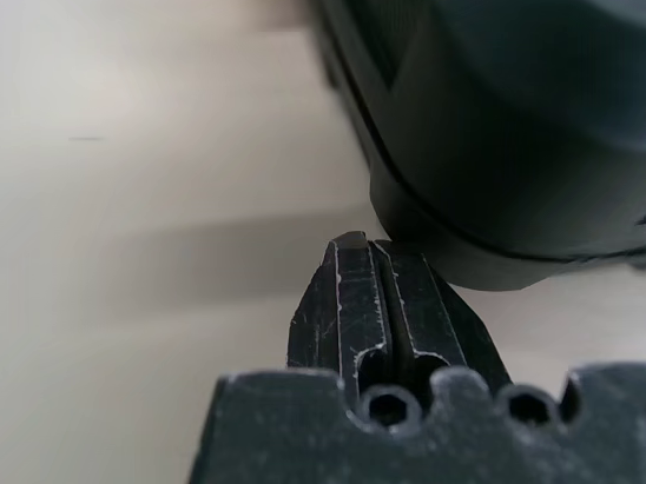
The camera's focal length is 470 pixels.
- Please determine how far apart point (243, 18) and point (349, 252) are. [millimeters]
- Approximately 103 mm.
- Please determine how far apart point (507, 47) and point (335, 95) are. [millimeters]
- Approximately 81 mm.
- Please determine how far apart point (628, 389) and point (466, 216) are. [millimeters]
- Approximately 33 mm.
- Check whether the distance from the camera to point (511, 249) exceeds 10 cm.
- No.
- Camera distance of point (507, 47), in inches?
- Approximately 2.3 in.
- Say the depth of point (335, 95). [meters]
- Approximately 0.136 m.
